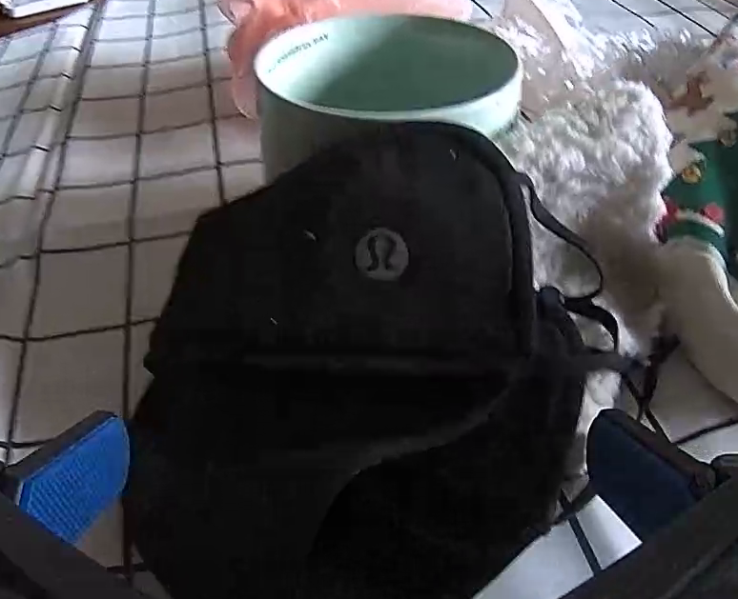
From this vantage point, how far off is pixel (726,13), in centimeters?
46.0

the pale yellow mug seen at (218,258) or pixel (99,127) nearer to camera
no pale yellow mug in view

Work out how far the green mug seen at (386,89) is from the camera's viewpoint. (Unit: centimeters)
25.3

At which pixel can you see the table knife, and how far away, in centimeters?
not found

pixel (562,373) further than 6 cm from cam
yep

